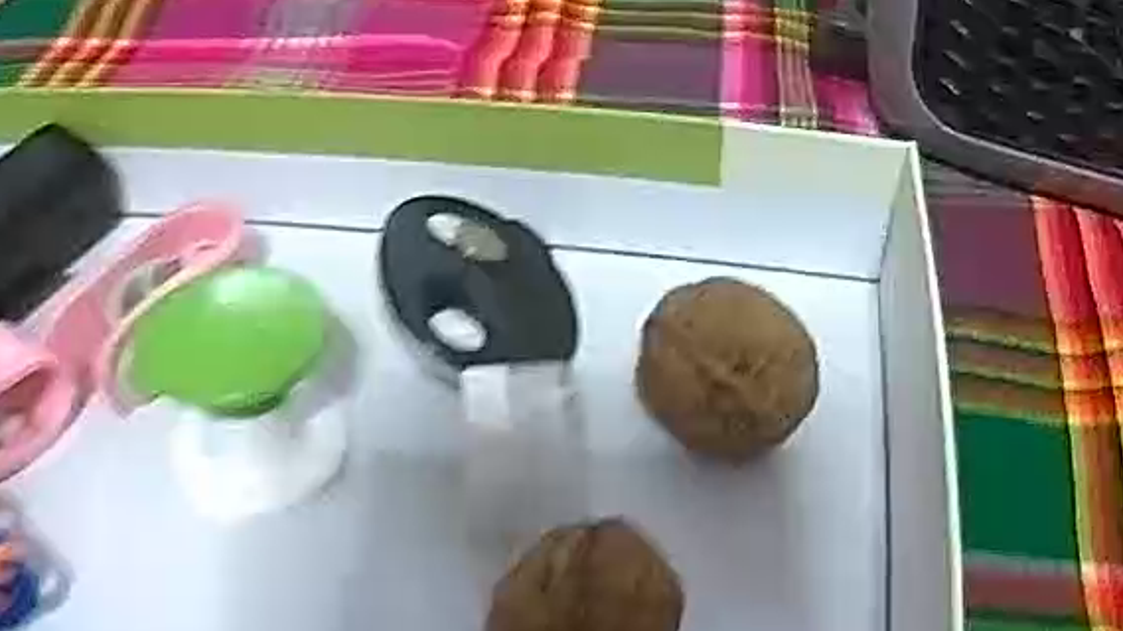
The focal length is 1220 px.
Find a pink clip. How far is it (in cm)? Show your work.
Pixel: (89, 326)
Opposite edges: (75, 383), (210, 201)
Span in the image = √((210 − 75)² + (383 − 201)²) = 227 px
Physical span ≈ 4.7 cm
Depth = focal length × physical span ÷ span in the image = 1220 × 4.7 ÷ 227 = 25.3 cm
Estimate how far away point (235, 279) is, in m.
0.21
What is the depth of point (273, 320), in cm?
20.0
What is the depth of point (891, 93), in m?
0.26
